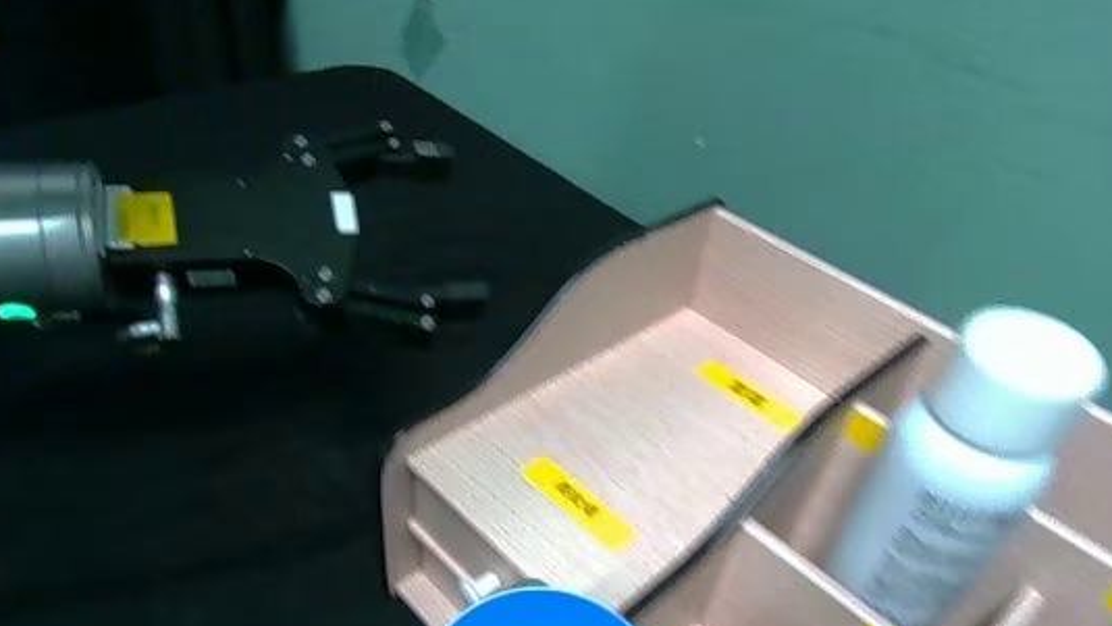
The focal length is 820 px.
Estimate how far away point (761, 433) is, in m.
0.340
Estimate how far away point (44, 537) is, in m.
0.378
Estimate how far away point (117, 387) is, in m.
0.454
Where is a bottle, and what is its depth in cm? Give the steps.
Position in the image: (963, 464)
Edge pixels: (863, 598), (1064, 325)
Span in the image = sqrt((1064 - 863)^2 + (598 - 325)^2) = 339 px
Actual span: about 10.0 cm
Depth = focal length * actual span / span in the image = 820 * 10.0 / 339 = 24.2 cm
